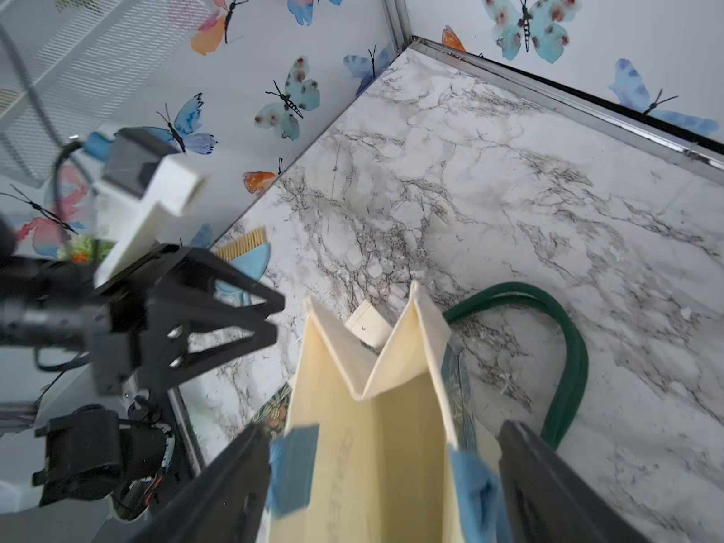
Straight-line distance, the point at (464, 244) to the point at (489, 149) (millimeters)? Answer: 152 mm
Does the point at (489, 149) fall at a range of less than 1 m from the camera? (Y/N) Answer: Y
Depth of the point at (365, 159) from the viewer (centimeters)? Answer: 53.7 cm
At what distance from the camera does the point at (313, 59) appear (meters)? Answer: 0.576 m
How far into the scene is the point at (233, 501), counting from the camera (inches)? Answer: 3.0 in
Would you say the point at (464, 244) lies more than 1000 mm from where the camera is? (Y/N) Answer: N
